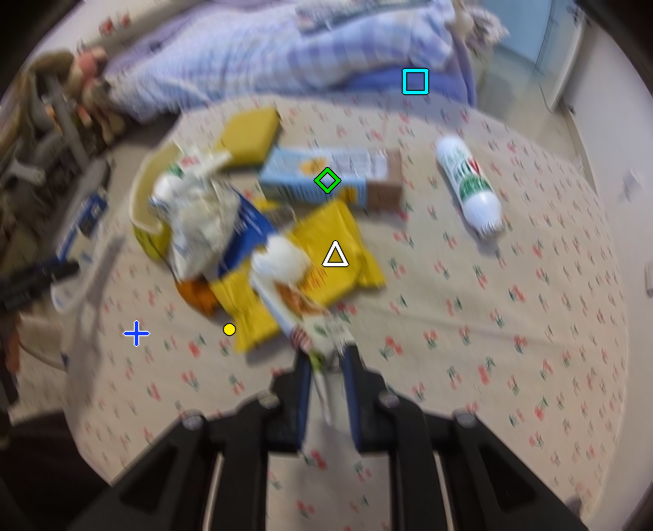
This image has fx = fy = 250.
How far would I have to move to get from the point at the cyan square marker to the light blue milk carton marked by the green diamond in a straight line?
Approximately 9.5 inches

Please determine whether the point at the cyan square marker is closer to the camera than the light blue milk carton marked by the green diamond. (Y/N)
N

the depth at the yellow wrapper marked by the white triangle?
Approximately 7.5 inches

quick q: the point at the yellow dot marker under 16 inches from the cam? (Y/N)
Y

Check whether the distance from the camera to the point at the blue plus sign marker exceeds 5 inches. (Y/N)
Y

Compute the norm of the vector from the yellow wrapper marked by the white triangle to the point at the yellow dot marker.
Approximately 4.1 inches

